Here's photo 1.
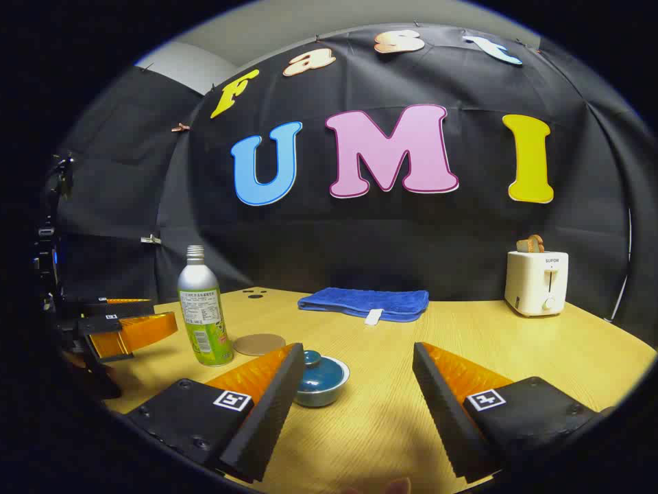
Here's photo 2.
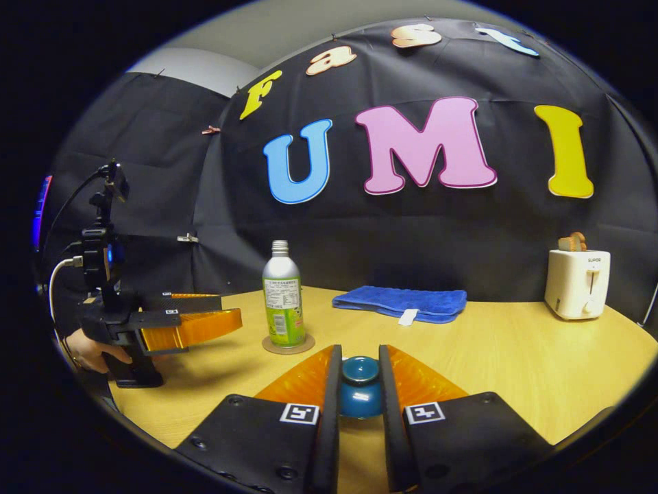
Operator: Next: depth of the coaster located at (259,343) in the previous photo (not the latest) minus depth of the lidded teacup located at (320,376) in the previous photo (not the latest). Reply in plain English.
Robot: By about 17.1 centimeters.
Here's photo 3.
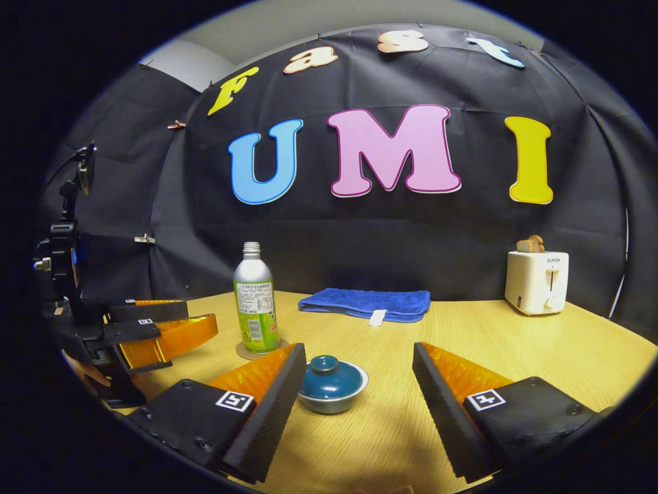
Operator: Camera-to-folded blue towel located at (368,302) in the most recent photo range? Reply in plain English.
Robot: Its depth is about 58.6 centimeters.
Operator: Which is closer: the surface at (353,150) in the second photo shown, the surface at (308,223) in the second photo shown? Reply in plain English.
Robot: Closer: the surface at (353,150) in the second photo shown
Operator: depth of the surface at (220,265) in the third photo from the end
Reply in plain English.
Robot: Estimated at 95.2 centimeters.
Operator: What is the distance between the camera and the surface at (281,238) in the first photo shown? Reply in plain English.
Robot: Roughly 79.1 centimeters from the viewpoint.
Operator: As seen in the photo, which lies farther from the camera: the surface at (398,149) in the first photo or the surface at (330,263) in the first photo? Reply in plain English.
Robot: That would be the surface at (330,263) in the first photo.
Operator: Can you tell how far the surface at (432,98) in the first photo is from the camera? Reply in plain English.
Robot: About 46.8 centimeters from the camera.
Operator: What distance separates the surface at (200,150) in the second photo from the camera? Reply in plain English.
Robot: 94.1 centimeters from the camera.
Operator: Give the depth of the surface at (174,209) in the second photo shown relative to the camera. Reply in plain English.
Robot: It's roughly 78.8 centimeters from the lens.
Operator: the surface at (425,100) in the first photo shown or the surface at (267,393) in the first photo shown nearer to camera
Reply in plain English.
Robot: Going with the surface at (267,393) in the first photo shown.
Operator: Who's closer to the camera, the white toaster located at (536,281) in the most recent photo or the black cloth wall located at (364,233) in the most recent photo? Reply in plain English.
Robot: Closer: the white toaster
